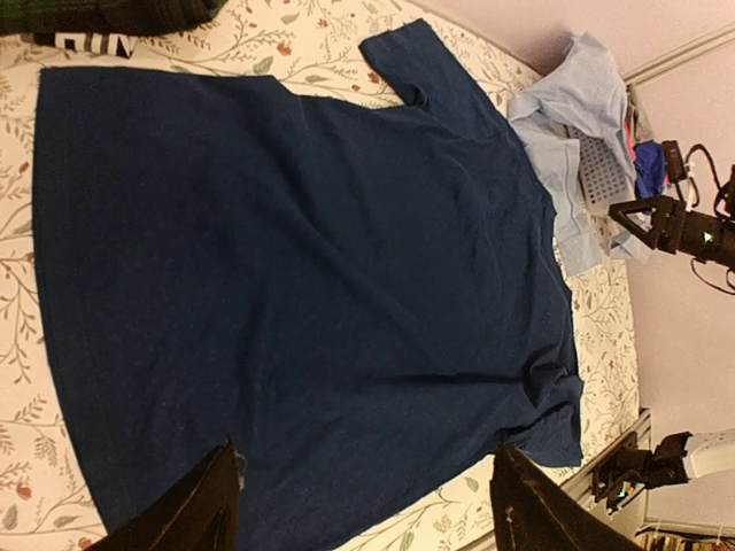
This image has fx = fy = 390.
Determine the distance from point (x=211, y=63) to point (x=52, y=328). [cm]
25.6
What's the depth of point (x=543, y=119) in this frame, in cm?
56.3
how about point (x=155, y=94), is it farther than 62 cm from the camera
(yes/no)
no
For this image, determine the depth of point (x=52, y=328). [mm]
203
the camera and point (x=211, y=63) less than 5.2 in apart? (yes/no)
no
